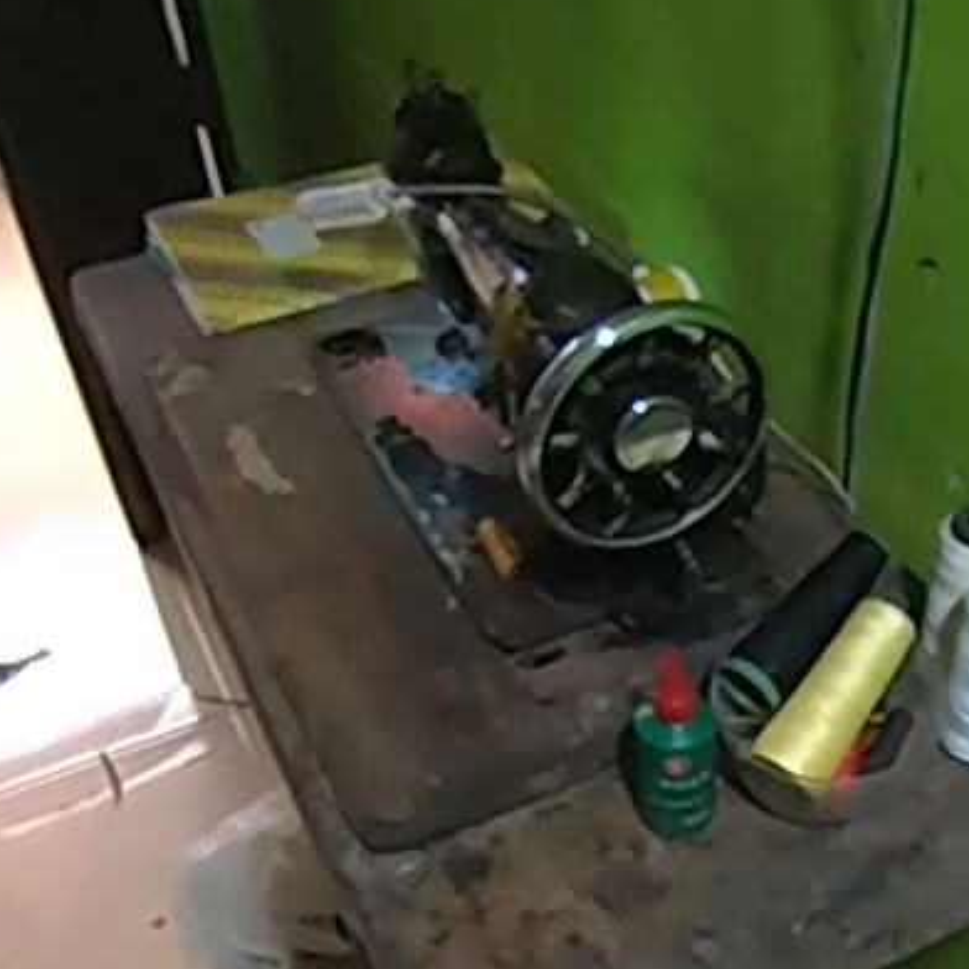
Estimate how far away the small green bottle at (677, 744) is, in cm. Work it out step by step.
Opposite edges: (673, 649), (672, 840)
True size ≈ 9.8 cm
Size in the image = √((673 − 672)² + (840 − 649)²) = 191 px
Focal length ≈ 1530 px
Distance from the camera = focal length × true size / size in the image = 1530 × 9.8 / 191 = 78.5 cm
